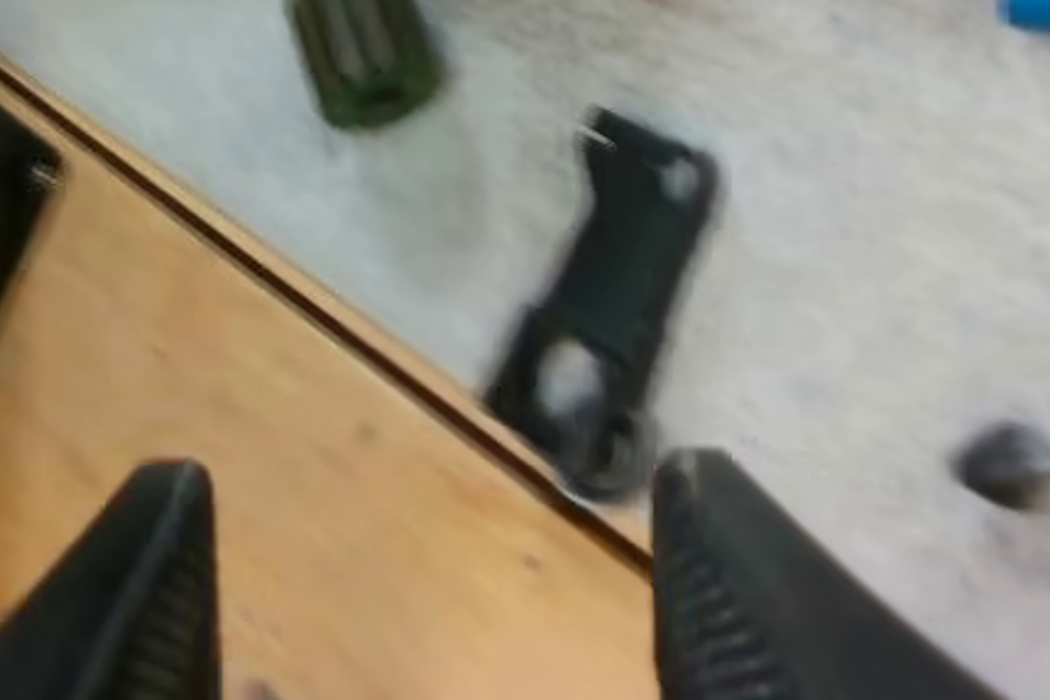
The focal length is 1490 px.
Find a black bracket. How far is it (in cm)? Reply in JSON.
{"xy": [571, 383], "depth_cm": 41.2}
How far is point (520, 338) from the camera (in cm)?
41.2
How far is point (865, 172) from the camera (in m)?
0.38
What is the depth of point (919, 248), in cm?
36.4
